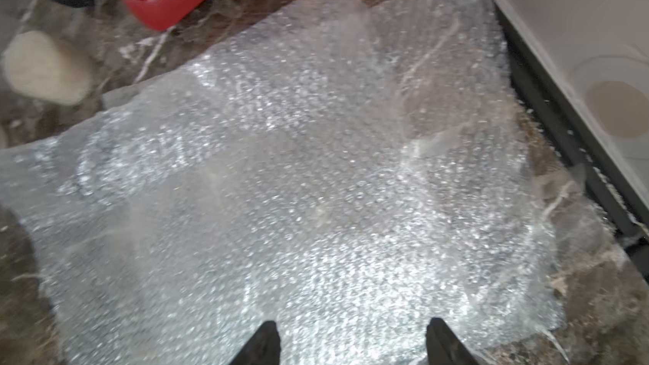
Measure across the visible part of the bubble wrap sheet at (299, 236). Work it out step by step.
True size ≈ 52.1 cm
Edges: (64, 348), (520, 132)
Size in pixels = √((520 - 64)² + (348 - 132)²) = 505 px
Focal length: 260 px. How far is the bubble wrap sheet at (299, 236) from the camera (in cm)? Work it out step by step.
Depth = focal length × true size / size in pixels = 260 × 52.1 / 505 = 26.8 cm
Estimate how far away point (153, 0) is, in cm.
24.3
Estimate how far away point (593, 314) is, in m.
0.22
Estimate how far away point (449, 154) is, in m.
0.23
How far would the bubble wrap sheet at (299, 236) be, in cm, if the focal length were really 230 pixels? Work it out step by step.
Depth = focal length × true size / size in pixels = 230 × 52.1 / 505 = 23.7 cm
